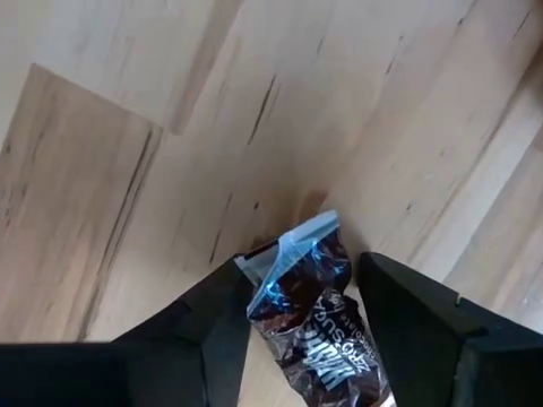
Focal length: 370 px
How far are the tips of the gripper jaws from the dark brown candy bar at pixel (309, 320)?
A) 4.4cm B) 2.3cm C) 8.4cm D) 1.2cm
B
